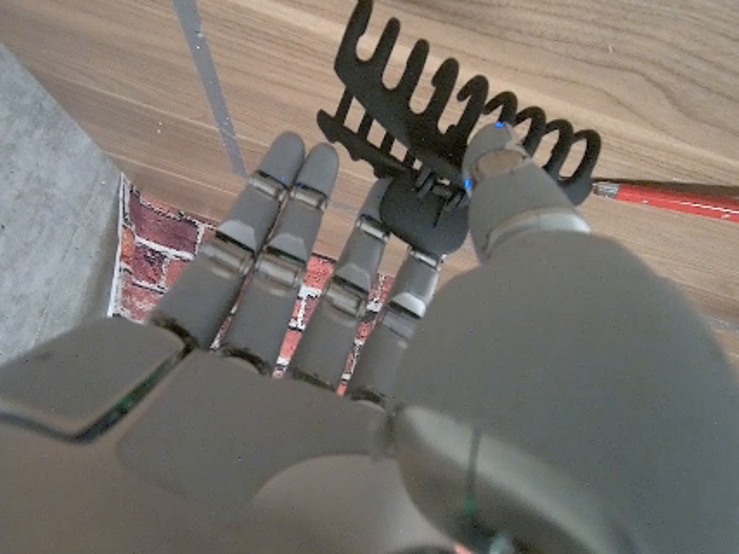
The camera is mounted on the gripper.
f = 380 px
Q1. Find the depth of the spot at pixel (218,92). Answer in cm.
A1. 34.2 cm.

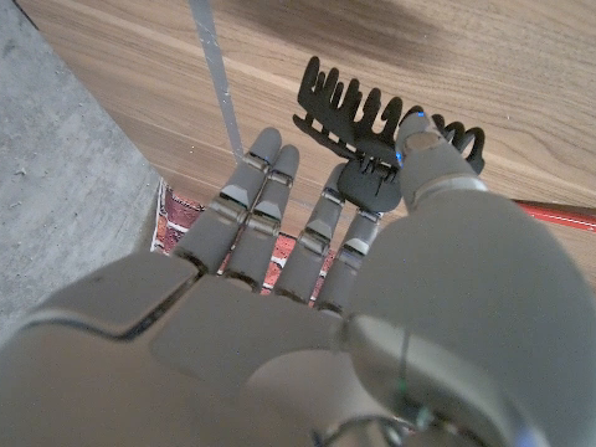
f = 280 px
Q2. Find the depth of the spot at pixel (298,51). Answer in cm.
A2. 23.1 cm.

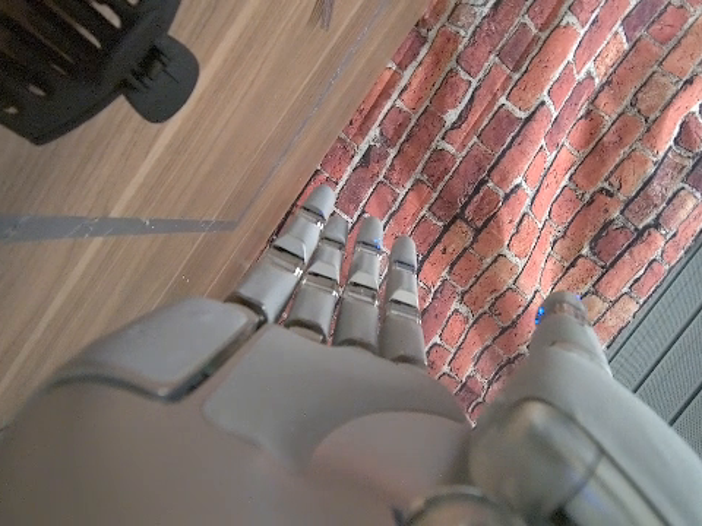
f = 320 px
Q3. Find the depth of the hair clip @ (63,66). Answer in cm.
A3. 14.5 cm.

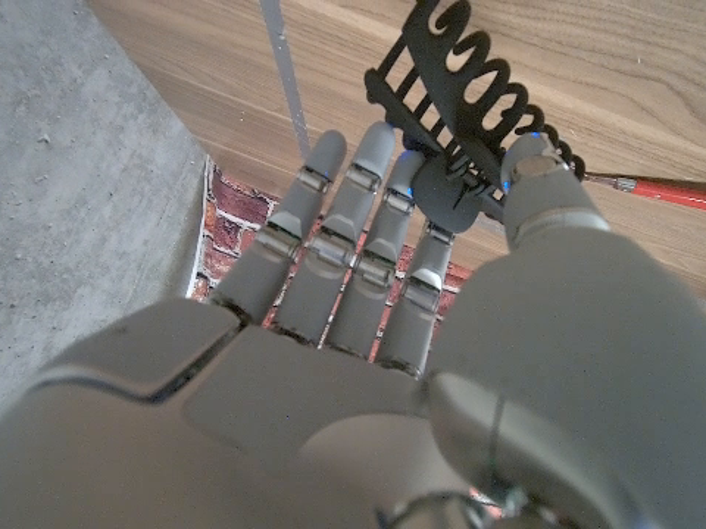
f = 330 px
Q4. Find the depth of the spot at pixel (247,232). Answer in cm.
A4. 76.2 cm.

